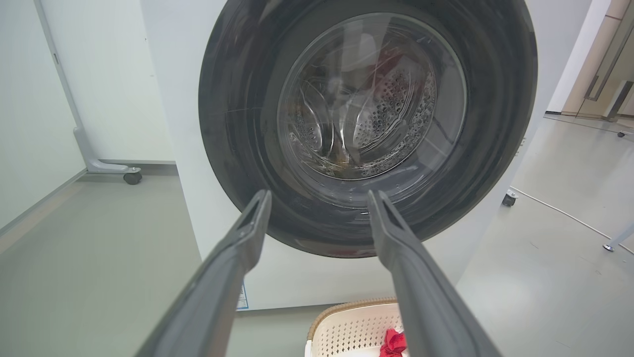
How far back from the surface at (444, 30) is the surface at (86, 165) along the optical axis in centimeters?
Close to 63.4 centimeters.
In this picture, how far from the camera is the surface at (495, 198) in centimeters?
Maybe 49.6 centimeters.
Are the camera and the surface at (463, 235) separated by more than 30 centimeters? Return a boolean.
True
